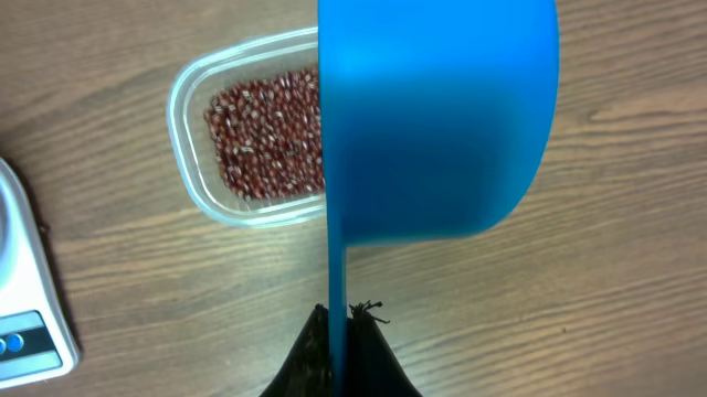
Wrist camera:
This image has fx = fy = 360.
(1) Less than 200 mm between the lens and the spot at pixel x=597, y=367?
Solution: Nope
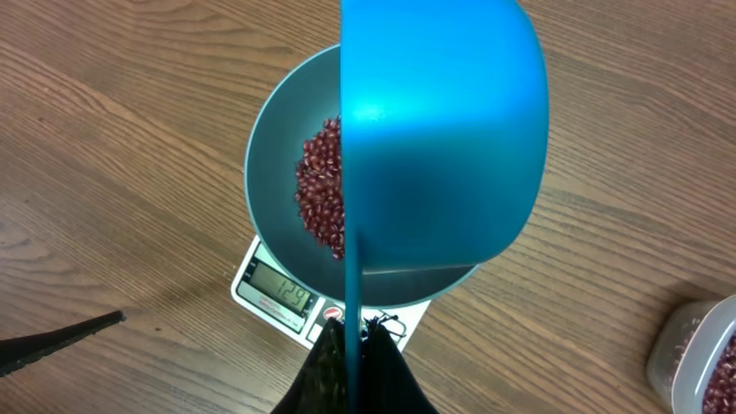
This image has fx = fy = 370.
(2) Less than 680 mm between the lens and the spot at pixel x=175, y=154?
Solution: Yep
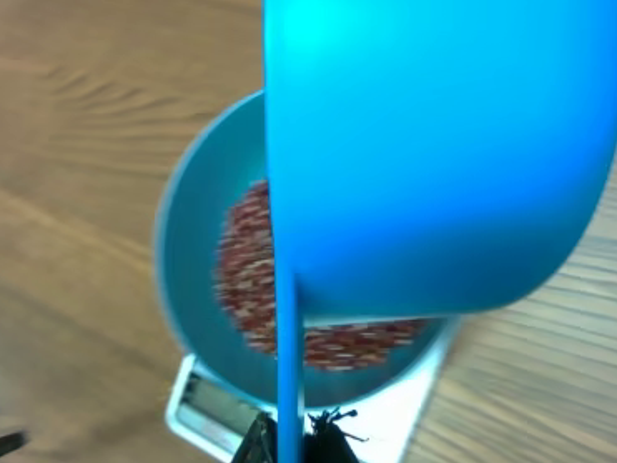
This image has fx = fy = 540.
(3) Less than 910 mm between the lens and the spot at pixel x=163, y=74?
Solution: Yep
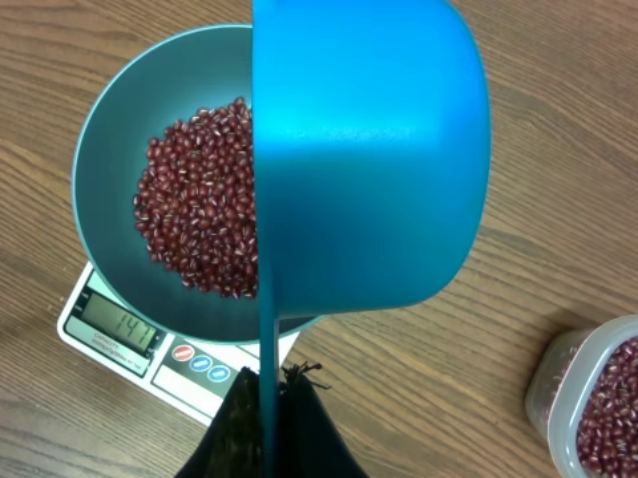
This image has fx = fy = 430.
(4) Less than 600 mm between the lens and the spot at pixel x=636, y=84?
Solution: Yep
